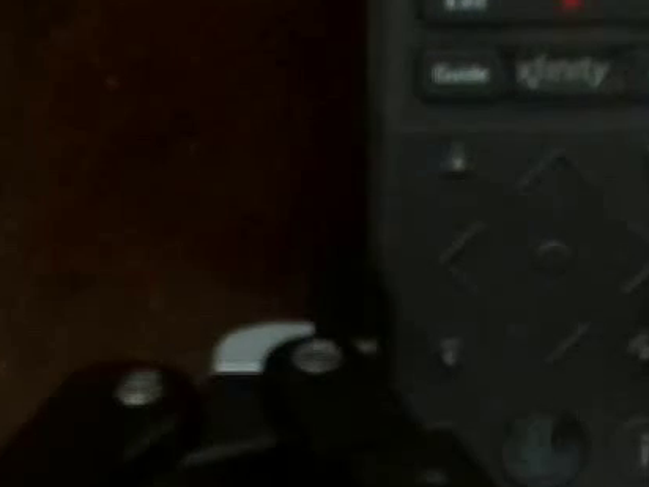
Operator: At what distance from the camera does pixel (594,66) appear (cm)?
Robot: About 13.8 cm.
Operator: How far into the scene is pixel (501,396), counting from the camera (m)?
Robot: It's roughly 0.151 m from the lens.
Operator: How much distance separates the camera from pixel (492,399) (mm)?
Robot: Depth: 151 mm.
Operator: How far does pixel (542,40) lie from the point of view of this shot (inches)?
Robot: About 5.4 in.
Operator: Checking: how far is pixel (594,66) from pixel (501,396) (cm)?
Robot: That's roughly 4.4 cm.
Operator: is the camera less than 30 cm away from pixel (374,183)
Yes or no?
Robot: yes
